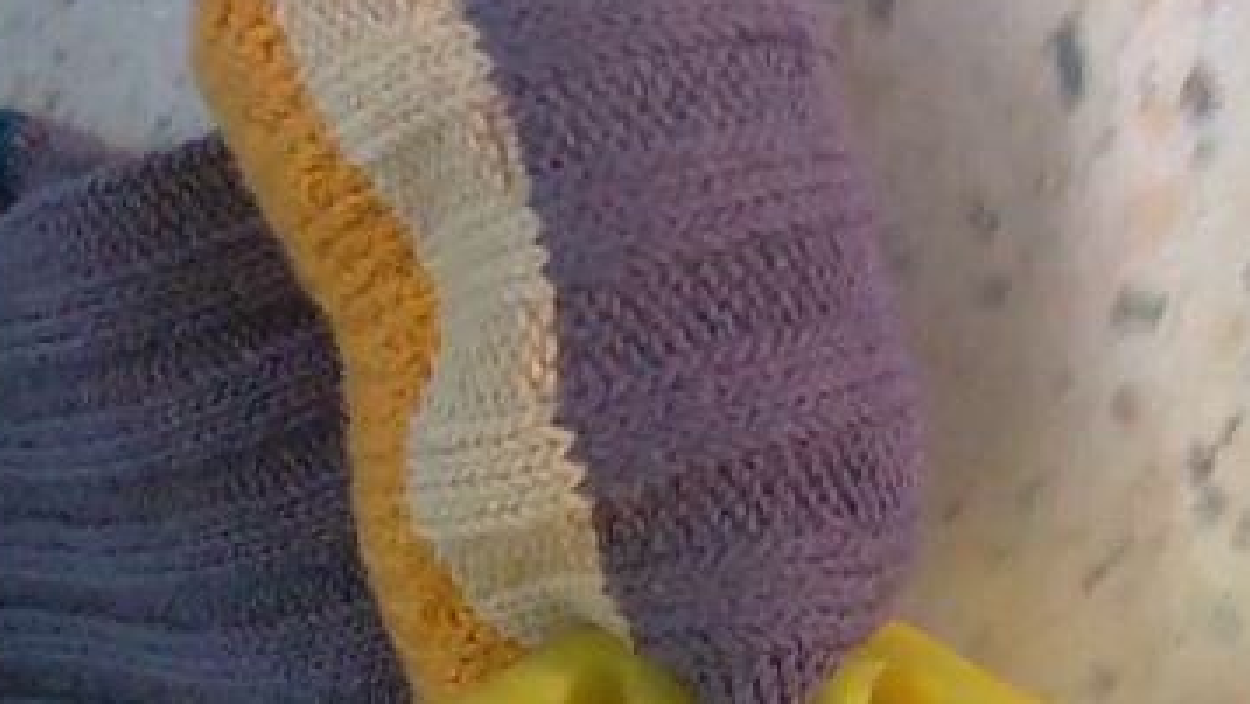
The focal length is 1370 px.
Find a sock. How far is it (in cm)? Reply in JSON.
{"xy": [516, 75], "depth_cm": 7.8}
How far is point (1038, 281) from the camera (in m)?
0.098
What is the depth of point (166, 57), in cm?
12.8
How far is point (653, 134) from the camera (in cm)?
7.8
